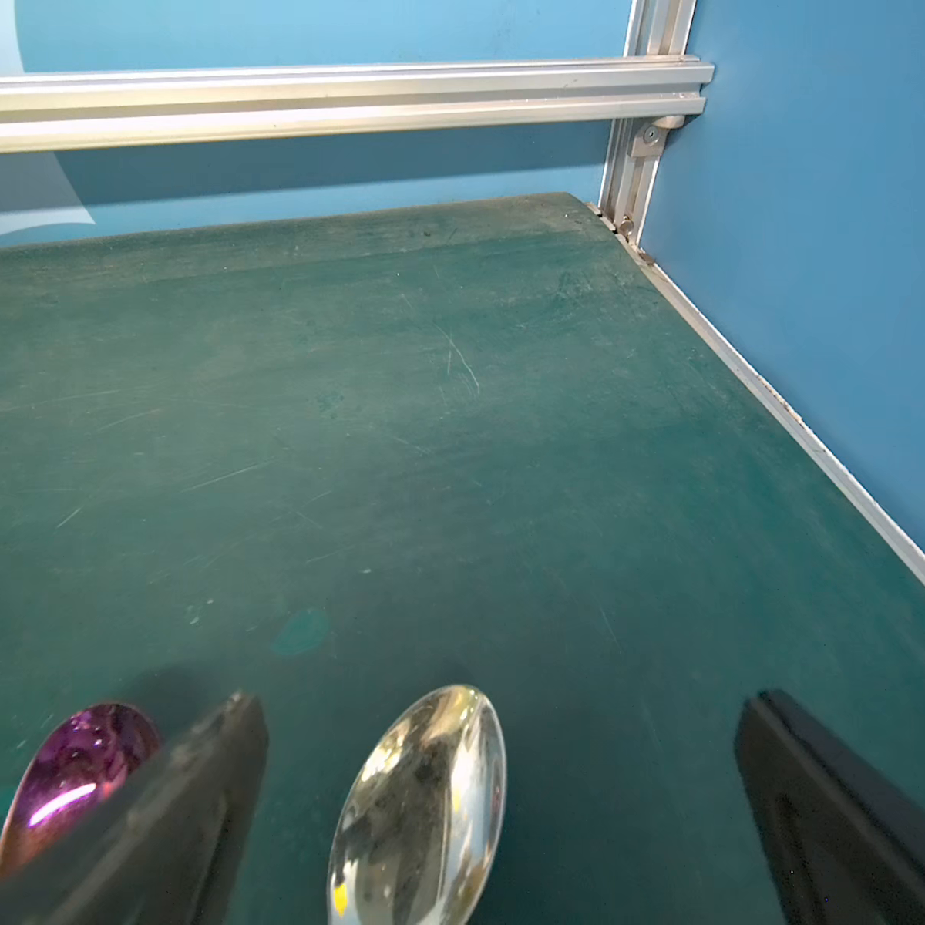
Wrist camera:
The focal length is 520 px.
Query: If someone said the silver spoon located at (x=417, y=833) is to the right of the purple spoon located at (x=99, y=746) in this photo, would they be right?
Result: Yes.
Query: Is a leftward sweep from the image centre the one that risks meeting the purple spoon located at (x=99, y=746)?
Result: Yes.
